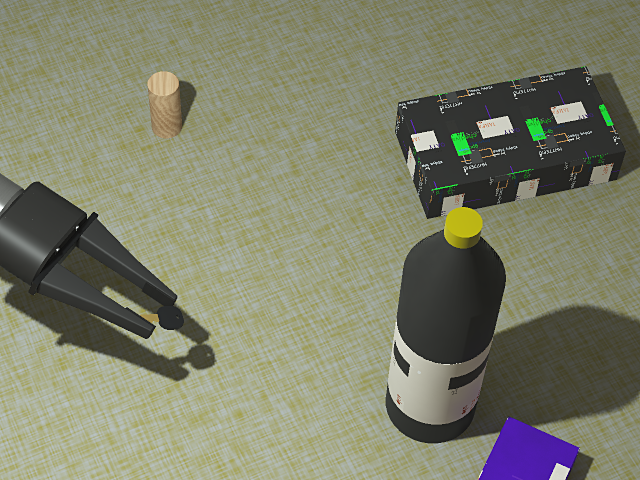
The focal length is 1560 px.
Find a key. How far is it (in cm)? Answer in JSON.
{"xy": [167, 317], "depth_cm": 142.8}
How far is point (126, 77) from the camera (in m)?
1.74
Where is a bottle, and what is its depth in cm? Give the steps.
Position in the image: (444, 330)
Edge pixels: (397, 315), (493, 334)
Apparent size = √((493 − 397)² + (334 − 315)²) = 98 px
Physical size ≈ 8.4 cm
Distance = focal length × physical size / apparent size = 1560 × 8.4 / 98 = 133.7 cm
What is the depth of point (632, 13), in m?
1.81
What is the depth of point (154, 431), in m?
1.50
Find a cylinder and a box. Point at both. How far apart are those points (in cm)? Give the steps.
Cylinder: pixel (165, 104), depth ≈ 164.3 cm
Box: pixel (508, 141), depth ≈ 163.7 cm
Offset across the image ≈ 36.2 cm
Depth offset = 164.3 − 163.7 = 0.6 cm
Total distance = √(offset across the image² + depth offset²) = √(36.2² + 0.6²) = 36.2 cm
